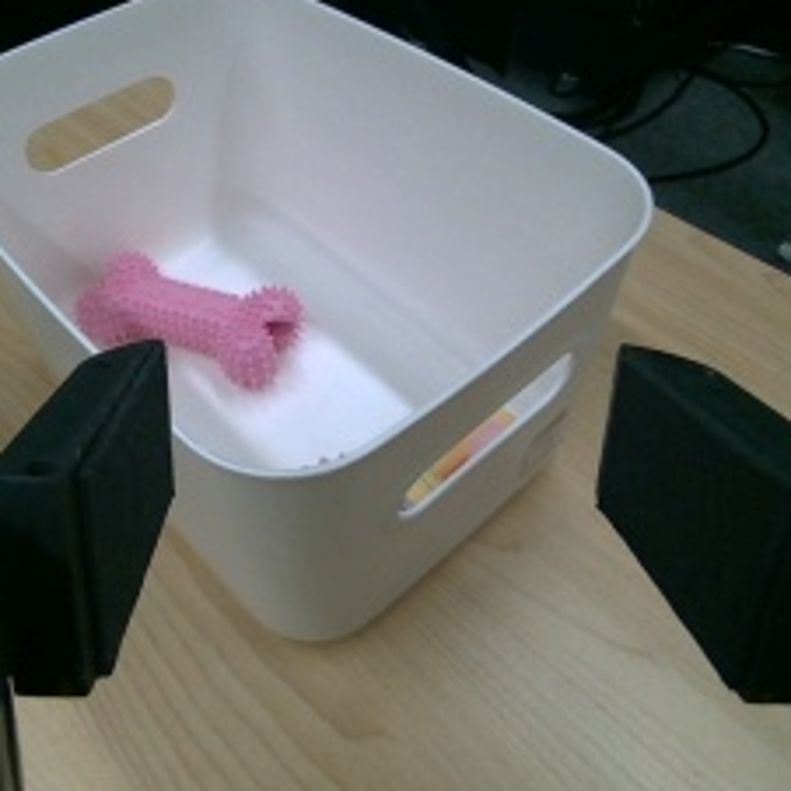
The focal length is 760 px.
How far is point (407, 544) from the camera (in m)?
0.26
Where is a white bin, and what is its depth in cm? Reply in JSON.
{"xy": [334, 169], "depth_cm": 39.6}
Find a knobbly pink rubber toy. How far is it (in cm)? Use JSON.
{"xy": [138, 306], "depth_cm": 39.2}
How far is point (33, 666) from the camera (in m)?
0.07
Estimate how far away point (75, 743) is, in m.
0.29
